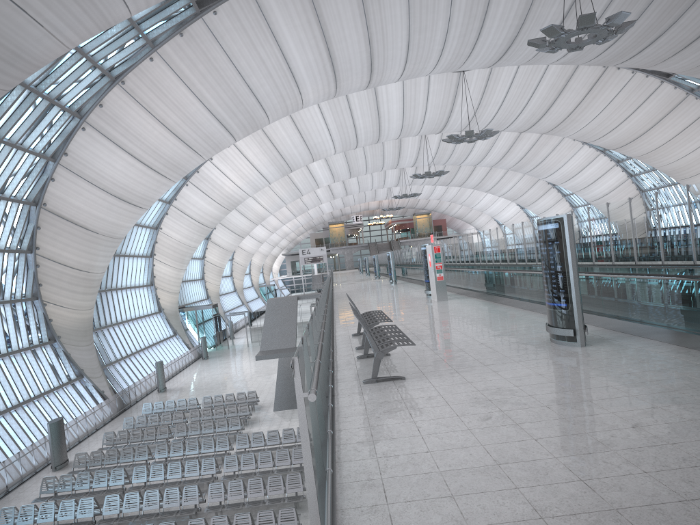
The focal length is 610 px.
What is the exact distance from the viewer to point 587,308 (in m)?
10.8

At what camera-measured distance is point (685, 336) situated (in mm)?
7681

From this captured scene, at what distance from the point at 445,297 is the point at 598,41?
13.0m

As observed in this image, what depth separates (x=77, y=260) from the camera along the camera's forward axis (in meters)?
30.4

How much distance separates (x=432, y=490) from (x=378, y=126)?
4578cm

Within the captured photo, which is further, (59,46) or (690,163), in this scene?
(690,163)

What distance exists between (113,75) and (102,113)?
206cm

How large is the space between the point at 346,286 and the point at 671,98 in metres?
28.4

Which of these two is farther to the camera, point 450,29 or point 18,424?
point 450,29

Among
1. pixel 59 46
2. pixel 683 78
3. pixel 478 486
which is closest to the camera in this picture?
pixel 478 486

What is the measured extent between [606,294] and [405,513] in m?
7.56

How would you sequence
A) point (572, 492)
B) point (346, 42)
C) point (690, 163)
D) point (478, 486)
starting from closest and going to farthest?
point (572, 492) < point (478, 486) < point (346, 42) < point (690, 163)

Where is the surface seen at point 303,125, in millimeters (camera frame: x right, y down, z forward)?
(-3445, -10233, 45261)

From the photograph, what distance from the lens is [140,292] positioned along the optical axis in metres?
45.4

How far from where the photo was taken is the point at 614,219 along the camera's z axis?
12.7 m

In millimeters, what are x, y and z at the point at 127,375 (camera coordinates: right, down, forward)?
(-13258, 6741, 36120)

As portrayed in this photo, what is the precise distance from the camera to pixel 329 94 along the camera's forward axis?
33.7 m

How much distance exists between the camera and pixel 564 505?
11.6 ft

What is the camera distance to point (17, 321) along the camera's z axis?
27.6 m

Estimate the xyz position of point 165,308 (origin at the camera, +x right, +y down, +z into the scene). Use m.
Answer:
(-15.03, 3.75, 49.28)

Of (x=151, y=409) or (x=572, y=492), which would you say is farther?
(x=151, y=409)

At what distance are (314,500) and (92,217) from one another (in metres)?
29.5

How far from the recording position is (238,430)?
2444 cm
